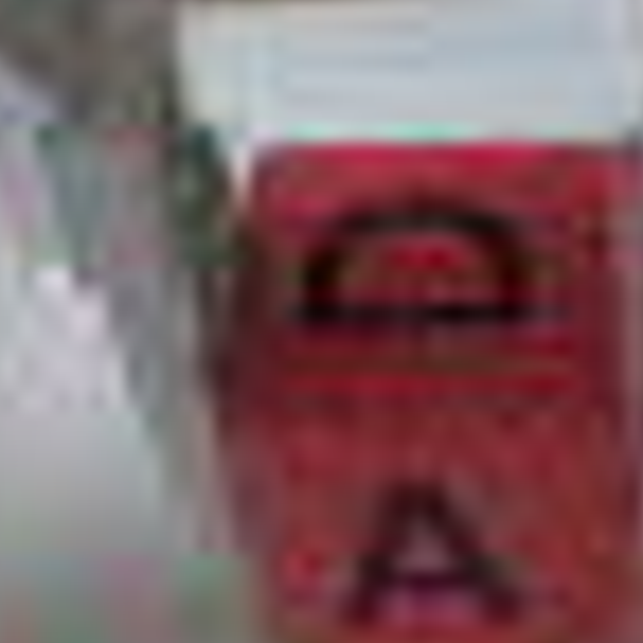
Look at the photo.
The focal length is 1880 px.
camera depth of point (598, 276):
182 mm
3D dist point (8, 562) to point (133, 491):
16 mm
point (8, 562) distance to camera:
218 mm
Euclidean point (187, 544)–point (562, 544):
47 mm
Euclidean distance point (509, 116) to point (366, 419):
82 mm
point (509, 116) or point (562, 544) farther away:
Point (509, 116)
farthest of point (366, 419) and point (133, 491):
Point (133, 491)
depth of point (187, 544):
214 mm
